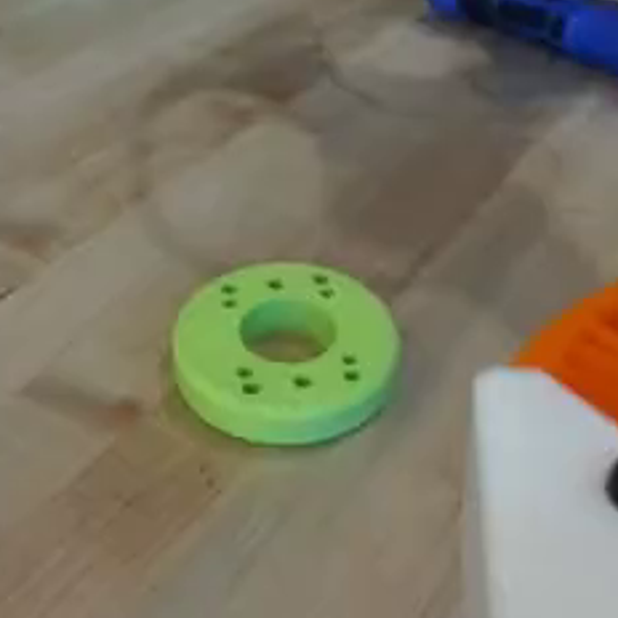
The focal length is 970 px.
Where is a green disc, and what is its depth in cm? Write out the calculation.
Pixel: (283, 328)
Endpoints: (174, 354), (398, 354)
Size in the image = 398 − 174 = 224 px
Real size ≈ 8.6 cm
Distance = focal length × real size / size in the image = 970 × 8.6 / 224 = 37.2 cm
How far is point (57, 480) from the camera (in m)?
0.338
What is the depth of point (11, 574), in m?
0.308
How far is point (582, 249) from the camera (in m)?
0.485
